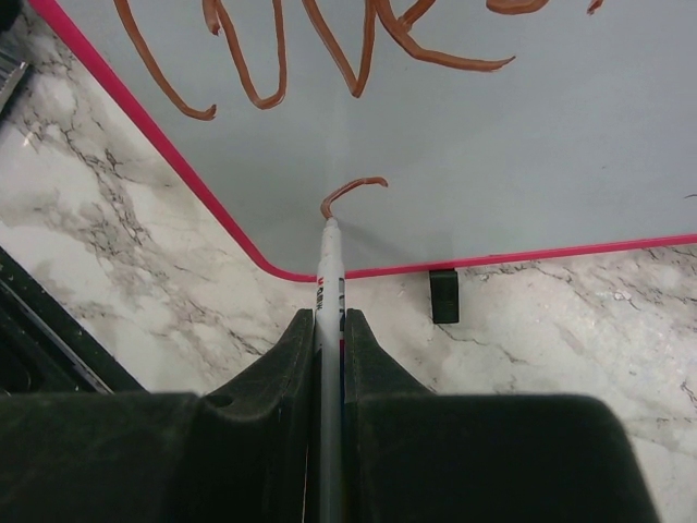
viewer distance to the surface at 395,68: 0.121 metres
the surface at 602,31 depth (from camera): 0.111 metres
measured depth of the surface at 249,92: 0.128 metres
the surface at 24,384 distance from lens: 0.289 metres
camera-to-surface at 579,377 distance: 0.213 metres
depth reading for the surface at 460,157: 0.151 metres
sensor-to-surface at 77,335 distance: 0.286 metres
